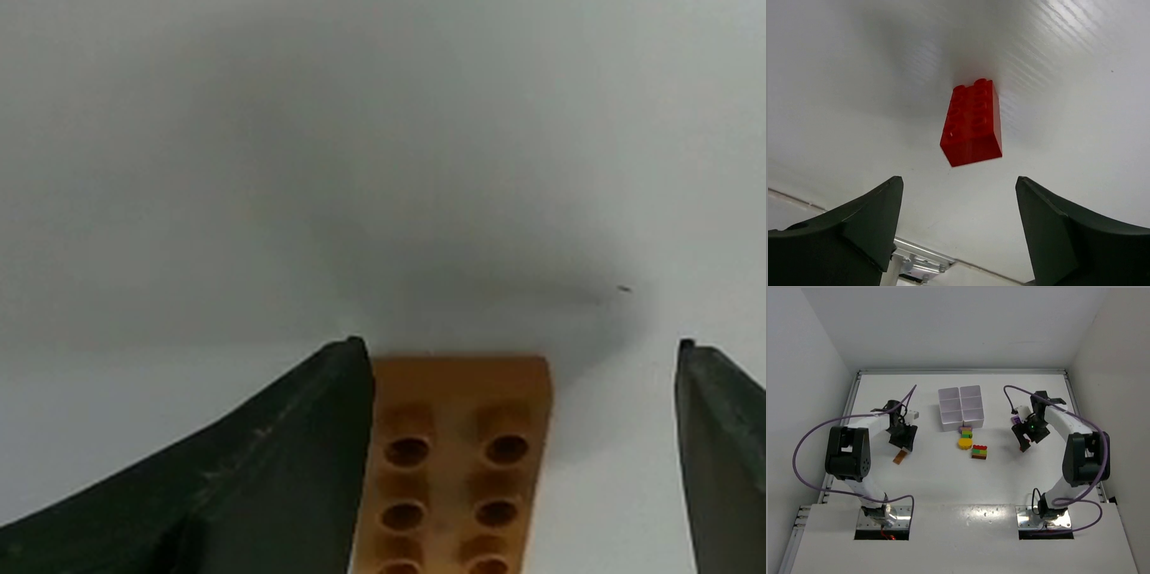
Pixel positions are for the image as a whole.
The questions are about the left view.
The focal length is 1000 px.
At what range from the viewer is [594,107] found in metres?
0.13

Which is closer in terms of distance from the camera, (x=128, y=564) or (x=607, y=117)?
(x=128, y=564)

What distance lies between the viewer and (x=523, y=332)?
0.523 ft

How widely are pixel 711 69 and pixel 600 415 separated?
0.07 meters

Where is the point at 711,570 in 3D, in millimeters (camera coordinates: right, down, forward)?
(40, 35, 119)

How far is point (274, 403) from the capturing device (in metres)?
0.12

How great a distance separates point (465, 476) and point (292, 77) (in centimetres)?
7.4

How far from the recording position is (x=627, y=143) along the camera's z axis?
0.14 meters

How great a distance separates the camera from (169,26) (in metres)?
0.13

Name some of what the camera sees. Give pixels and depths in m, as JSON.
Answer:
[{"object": "orange brick", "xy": [460, 494], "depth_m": 0.170}]

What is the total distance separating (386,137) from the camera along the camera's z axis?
13.7 cm

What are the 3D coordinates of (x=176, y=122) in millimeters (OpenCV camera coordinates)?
(-27, -22, 136)

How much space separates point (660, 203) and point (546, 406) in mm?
39

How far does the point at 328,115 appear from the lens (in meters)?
0.14

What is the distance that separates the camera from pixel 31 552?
0.08 metres

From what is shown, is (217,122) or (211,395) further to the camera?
(211,395)

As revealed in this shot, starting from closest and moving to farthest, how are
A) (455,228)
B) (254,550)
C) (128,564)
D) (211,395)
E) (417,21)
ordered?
(128,564)
(254,550)
(417,21)
(455,228)
(211,395)

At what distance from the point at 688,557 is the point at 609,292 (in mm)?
76
